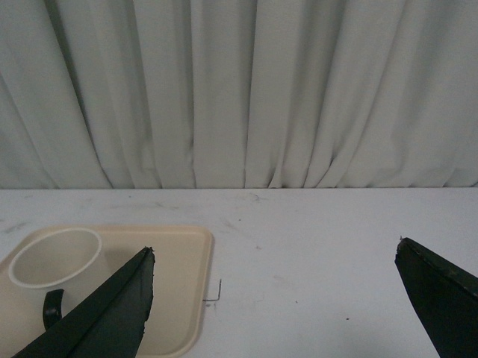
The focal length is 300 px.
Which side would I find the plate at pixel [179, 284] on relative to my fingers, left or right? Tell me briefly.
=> Confirmed: left.
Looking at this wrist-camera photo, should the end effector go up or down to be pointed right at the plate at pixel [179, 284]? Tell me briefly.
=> Needs to go down.
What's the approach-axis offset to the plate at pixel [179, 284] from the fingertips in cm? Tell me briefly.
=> I'd say 21.1 cm.
